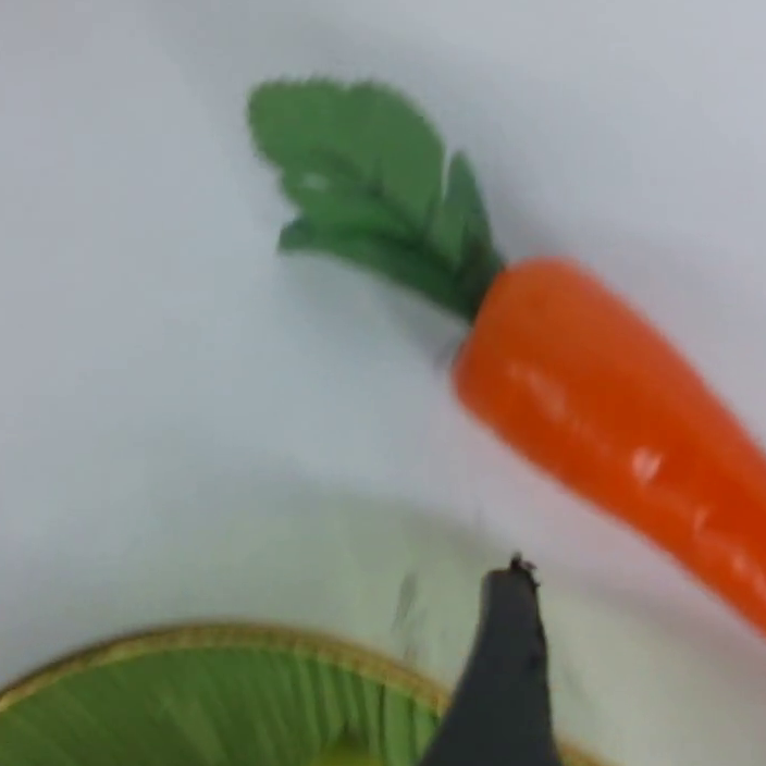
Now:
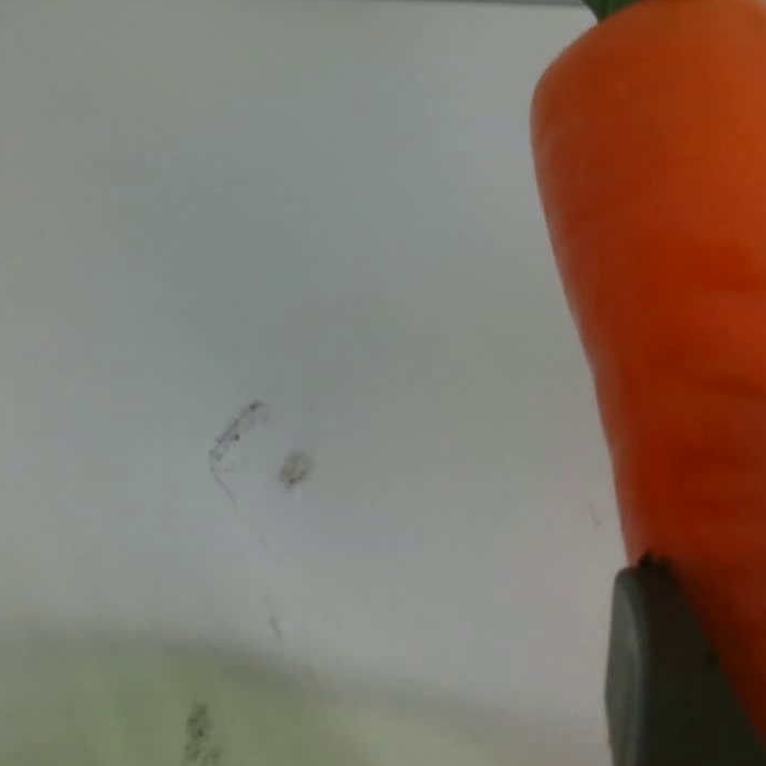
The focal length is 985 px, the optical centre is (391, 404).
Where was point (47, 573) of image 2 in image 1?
[296, 441]
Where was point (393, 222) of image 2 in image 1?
[619, 184]
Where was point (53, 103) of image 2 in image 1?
[324, 35]
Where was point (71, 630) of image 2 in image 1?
[315, 490]
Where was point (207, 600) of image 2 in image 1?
[431, 482]
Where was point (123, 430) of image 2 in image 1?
[368, 331]
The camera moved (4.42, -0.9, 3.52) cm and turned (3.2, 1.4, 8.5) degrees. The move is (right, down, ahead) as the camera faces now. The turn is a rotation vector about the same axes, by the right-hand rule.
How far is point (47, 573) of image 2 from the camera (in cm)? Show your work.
In image 1: (296, 441)
Lens distortion: small
Without the rotation = (296, 441) rotated by (-3.2, -1.4, -8.5) degrees = (282, 512)
Shift in x = 282 - 47 = 235 px
Pixels from centre = 282 - 391 = -109 px
Depth = (focal length · move right - pixels from centre · move ahead) / shift = (985 · 4.42 - (-109) · 3.52) / 235 = (4353.7 - (-383.68)) / 235 = 4737.38 / 235 = 20.2 cm
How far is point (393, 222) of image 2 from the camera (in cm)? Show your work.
In image 1: (619, 184)
Lens distortion: small
Without the rotation = (619, 184) rotated by (-3.2, -1.4, -8.5) degrees = (561, 213)
Shift in x = 561 - 393 = 168 px
Pixels from centre = 561 - 391 = 170 px
Depth = (focal length · move right - pixels from centre · move ahead) / shift = (985 · 4.42 - 170 · 3.52) / 168 = (4353.7 - 598.4) / 168 = 3755.3 / 168 = 22.4 cm
